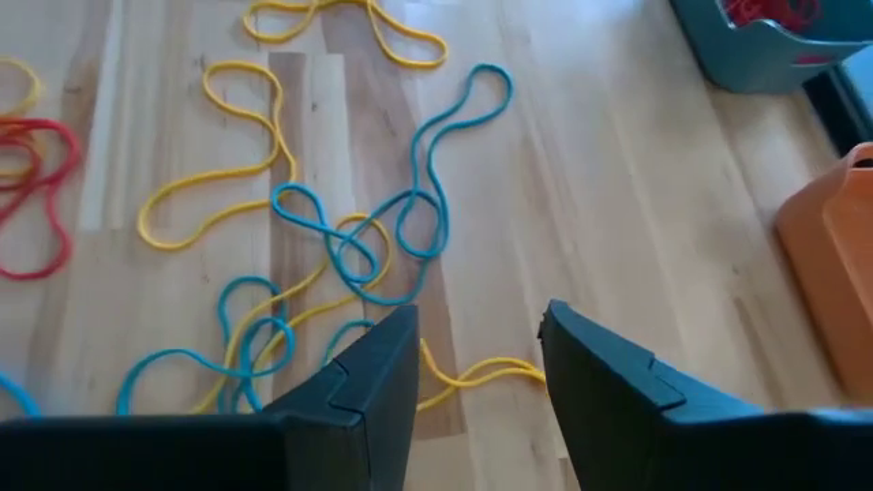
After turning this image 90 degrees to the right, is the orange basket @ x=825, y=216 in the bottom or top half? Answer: bottom
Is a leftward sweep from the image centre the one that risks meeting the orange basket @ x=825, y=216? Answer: no
